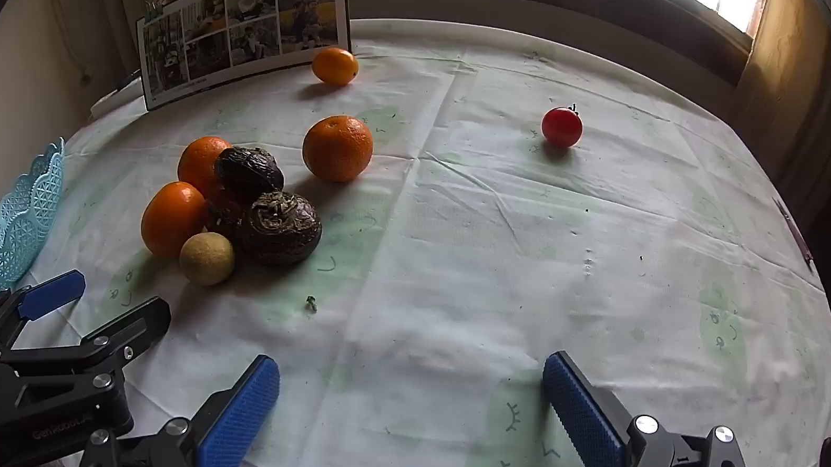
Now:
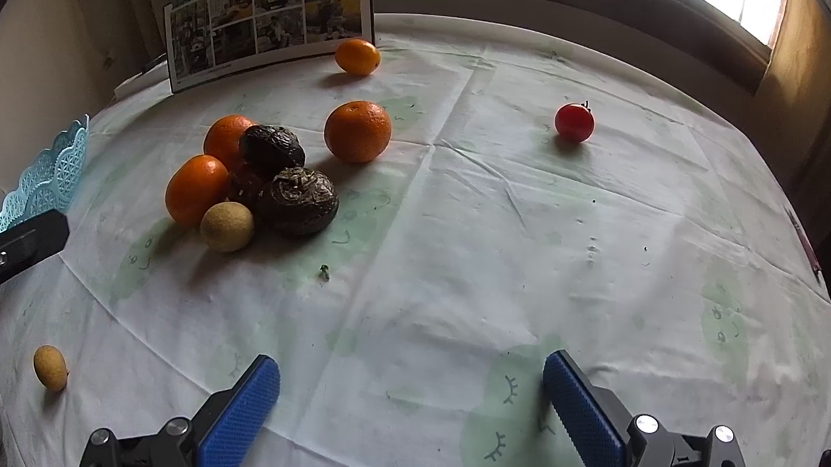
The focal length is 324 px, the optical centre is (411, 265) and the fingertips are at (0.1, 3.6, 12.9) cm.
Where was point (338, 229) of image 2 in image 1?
[323, 255]
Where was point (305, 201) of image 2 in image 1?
[286, 230]
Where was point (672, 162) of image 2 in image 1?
[662, 162]
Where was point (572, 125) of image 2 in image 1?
[560, 130]
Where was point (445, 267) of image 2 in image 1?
[439, 291]
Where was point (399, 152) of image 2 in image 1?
[382, 168]
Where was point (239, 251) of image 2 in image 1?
[222, 283]
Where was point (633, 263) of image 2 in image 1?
[630, 274]
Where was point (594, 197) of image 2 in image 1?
[587, 206]
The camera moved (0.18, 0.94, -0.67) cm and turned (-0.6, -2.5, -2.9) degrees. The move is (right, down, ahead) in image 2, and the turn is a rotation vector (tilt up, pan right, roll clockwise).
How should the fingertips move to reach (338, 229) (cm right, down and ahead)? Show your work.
In image 1: (323, 255)
Lens distortion: small
With the camera's turn undone = (323, 255) rotated by (0.6, 2.5, 2.9) degrees = (339, 248)
Shift in y = 248 - 229 = 19 px
Pixels from centre = 248 - 265 = -17 px
Depth = (focal length * move down - pixels from centre * move ahead) / shift = (324 * 0.94 - (-17) * (-0.67)) / 19 = (304.56 - 11.39) / 19 = 293.17 / 19 = 15.4 cm
Right of the camera = (x - centre x) * depth / focal length = (338 - 411) * 15.4 / 324 = -3.5 cm
Down from the camera = (y - centre y) * depth / focal length = (229 - 265) * 15.4 / 324 = -1.7 cm
Offset = (right, down, depth) - fingertips = (-3.5, -1.7, 15.4) - (0.1, 3.6, 12.9) = (-3.6, -5.3, 2.5) cm
Would the fingertips close on that exact spot? no
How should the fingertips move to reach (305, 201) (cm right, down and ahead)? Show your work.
In image 1: (286, 230)
Lens distortion: small
With the camera's turn undone = (286, 230) rotated by (0.6, 2.5, 2.9) degrees = (304, 221)
Shift in y = 221 - 201 = 20 px
Pixels from centre = 221 - 265 = -44 px
Depth = (focal length * move down - pixels from centre * move ahead) / shift = (324 * 0.94 - (-44) * (-0.67)) / 20 = (304.56 - 29.48) / 20 = 275.08 / 20 = 13.8 cm
Right of the camera ~ -4.8 cm
Down from the camera ~ -2.8 cm
Offset = (right, down, depth) - fingertips = (-4.8, -2.8, 13.8) - (0.1, 3.6, 12.9) = (-4.9, -6.4, 0.9) cm
Would the fingertips close on that exact spot? no
